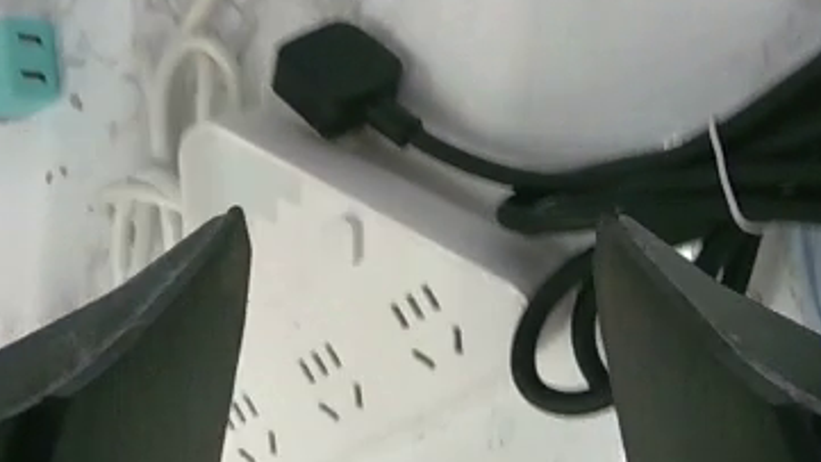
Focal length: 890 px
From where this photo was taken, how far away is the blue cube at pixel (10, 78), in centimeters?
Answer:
about 40.5 centimeters
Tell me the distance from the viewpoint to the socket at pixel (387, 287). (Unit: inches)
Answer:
about 10.3 inches
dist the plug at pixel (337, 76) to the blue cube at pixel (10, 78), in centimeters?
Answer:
about 20.0 centimeters
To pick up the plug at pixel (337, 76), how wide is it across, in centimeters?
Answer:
about 3.7 centimeters
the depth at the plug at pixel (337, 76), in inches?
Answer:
about 11.4 inches
